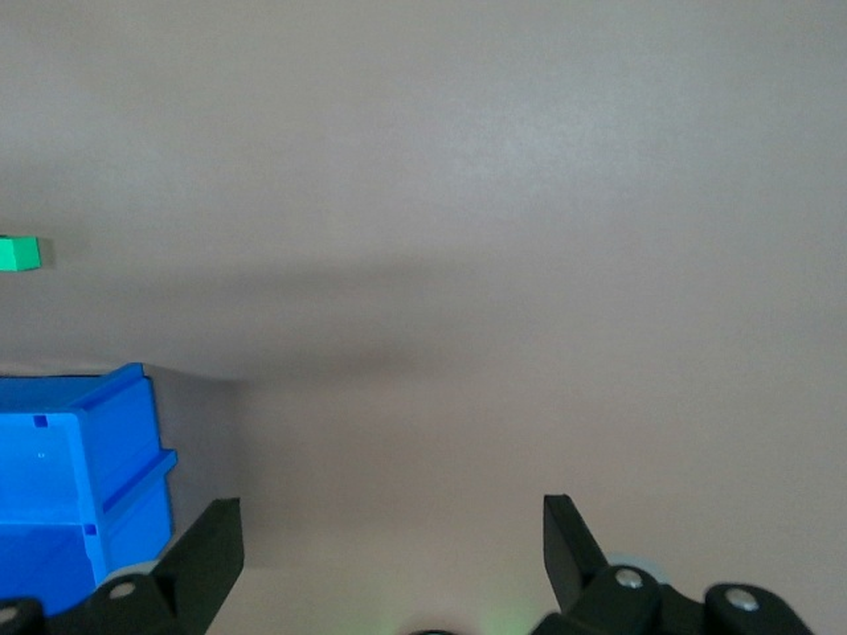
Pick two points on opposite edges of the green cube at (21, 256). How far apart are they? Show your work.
Physical span ~ 3.7 cm
Opposite edges: (21, 237), (21, 270)
Apparent span = 270 - 237 = 33 px
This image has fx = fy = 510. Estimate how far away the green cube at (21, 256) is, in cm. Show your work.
Depth = focal length * physical span / apparent span = 510 * 3.7 / 33 = 57.2 cm
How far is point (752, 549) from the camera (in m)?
0.630
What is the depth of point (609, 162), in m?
0.535
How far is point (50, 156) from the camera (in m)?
0.568
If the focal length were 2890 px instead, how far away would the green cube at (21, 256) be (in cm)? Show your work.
Depth = focal length * physical span / apparent span = 2890 * 3.7 / 33 = 324.0 cm
